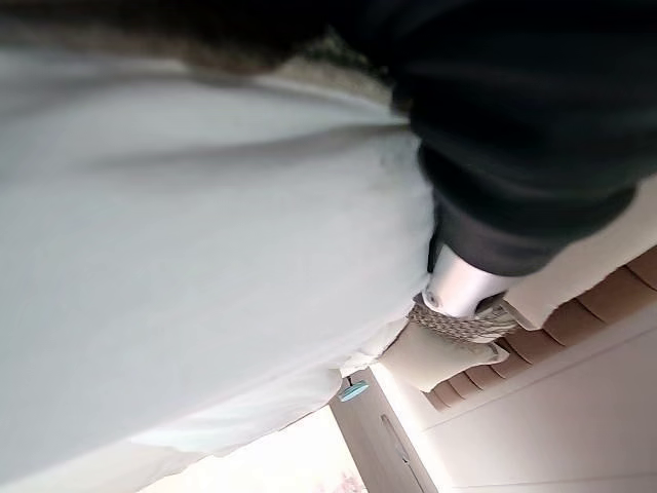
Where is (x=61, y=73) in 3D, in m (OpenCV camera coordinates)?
(-0.102, -0.064, 0.110)

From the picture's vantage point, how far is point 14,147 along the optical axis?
11.0cm

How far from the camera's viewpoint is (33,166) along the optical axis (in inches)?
4.55

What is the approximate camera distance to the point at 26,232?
0.407ft

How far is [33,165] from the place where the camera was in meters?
0.115

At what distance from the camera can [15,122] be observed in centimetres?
10.8

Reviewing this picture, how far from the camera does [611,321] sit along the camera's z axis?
2.983 feet

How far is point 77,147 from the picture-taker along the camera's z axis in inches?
4.70

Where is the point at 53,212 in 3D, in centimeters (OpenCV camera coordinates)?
(-11.8, -1.4, 12.6)

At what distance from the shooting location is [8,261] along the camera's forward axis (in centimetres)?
12.5

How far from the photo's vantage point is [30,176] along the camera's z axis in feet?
0.382
